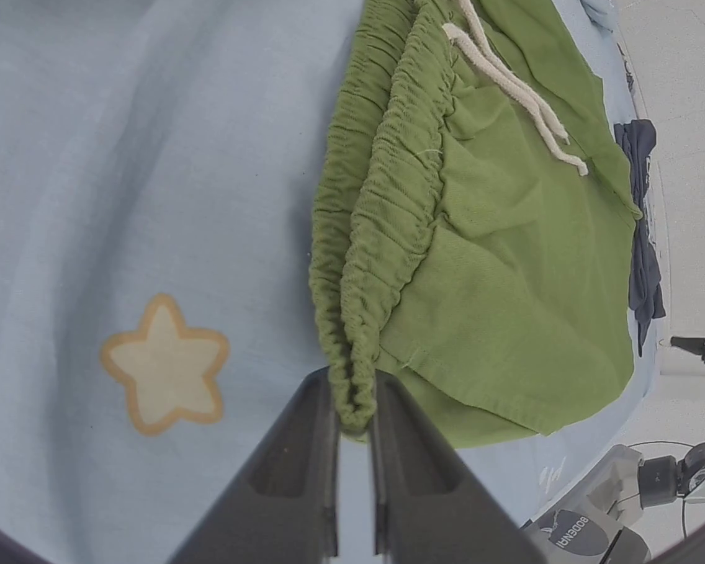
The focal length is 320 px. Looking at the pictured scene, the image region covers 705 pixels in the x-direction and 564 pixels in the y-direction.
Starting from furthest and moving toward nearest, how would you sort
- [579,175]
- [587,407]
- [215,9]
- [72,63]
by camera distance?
[579,175] > [587,407] > [215,9] > [72,63]

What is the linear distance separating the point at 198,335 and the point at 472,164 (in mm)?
113

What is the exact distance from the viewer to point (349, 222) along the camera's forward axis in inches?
3.92

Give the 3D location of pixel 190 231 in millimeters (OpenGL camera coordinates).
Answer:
(-46, 13, -84)

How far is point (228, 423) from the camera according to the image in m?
0.093

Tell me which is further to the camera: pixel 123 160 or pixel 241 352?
pixel 241 352

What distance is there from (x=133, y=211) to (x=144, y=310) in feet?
0.087

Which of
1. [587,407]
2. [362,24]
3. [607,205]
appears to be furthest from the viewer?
[607,205]

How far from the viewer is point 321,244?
98 mm

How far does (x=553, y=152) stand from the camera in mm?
197

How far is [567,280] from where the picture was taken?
203mm

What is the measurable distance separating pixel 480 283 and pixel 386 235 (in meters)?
0.042

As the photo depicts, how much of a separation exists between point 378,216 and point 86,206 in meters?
0.081

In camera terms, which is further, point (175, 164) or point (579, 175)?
point (579, 175)

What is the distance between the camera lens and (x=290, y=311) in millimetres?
103

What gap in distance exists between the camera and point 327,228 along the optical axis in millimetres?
98

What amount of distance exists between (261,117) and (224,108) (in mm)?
13

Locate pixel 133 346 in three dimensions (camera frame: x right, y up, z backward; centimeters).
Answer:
(-5.8, -2.0, -7.7)

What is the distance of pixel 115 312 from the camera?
0.074 m

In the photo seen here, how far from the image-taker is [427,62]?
0.103m

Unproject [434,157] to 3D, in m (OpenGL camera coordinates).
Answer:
(0.029, 0.043, -0.104)

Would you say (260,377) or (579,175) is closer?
(260,377)

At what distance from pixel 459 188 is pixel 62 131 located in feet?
0.412
